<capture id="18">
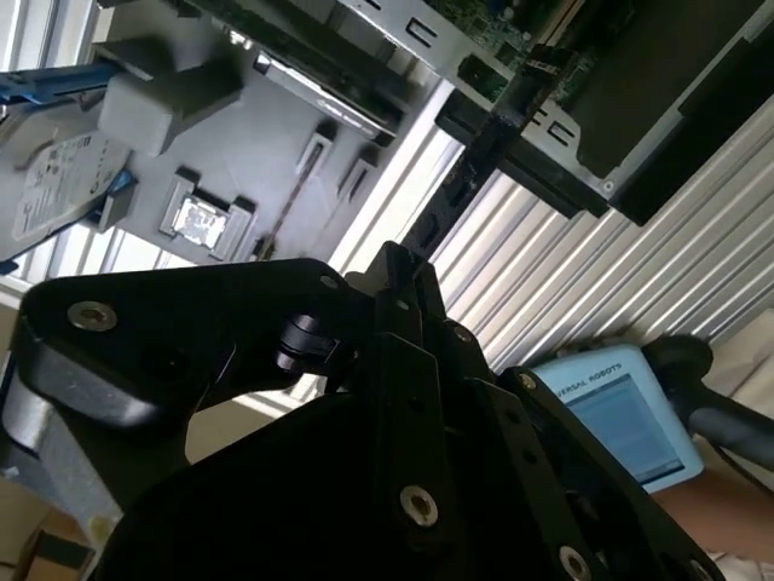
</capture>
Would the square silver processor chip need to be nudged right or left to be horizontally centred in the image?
right

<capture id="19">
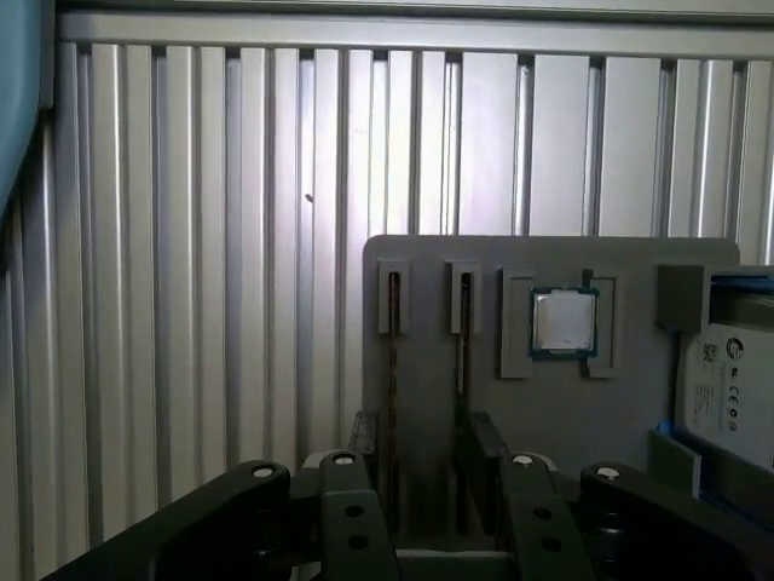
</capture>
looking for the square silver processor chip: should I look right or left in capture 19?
right

